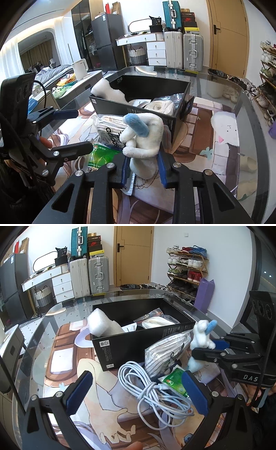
What's the distance from my viewpoint to the bagged sock pack seen at (165,353)?
about 0.131 m

At what distance from the camera does the spot at pixel (197,368) appear?
about 0.151 m

Distance, the bagged sock pack seen at (165,353) to the spot at pixel (152,325)?
about 0.091 m

Please determine whether the spot at pixel (219,355) is closer to the camera than the spot at pixel (111,293). (yes/no)
yes

quick check: the spot at pixel (152,325) or the spot at pixel (198,330) closer to cam?
the spot at pixel (198,330)

distance from camera to the spot at pixel (205,349)?
about 0.127 m

the depth at the spot at pixel (84,424)?
about 0.101 m

So how far is the spot at pixel (111,293) from the spot at pixel (84,424)?
about 0.559 m

